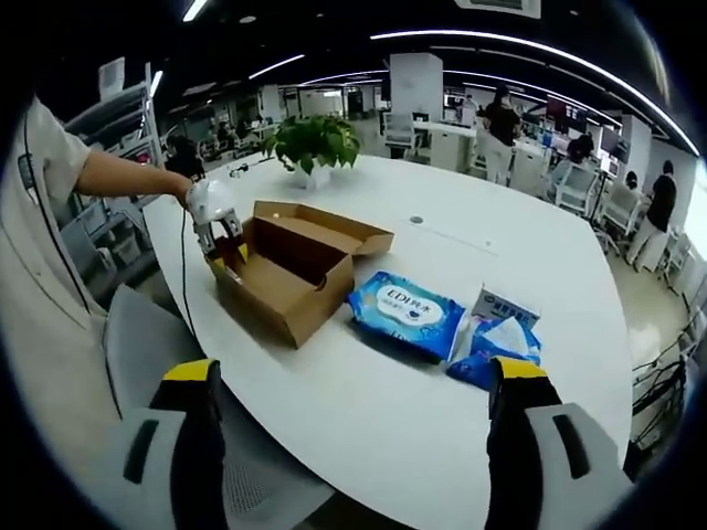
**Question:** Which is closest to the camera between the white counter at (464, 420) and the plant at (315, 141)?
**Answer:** The white counter.

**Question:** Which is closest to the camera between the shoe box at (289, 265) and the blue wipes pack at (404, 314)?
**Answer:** The blue wipes pack.

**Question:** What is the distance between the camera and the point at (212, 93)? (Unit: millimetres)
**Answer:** Approx. 4113 millimeters.

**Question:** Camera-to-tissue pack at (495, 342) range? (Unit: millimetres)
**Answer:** Approx. 258 millimeters.

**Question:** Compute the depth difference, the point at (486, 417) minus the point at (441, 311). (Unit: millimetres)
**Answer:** Approx. -110 millimeters.

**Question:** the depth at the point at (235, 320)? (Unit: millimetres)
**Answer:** Approx. 387 millimeters.

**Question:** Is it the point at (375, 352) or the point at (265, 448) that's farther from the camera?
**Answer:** The point at (375, 352).

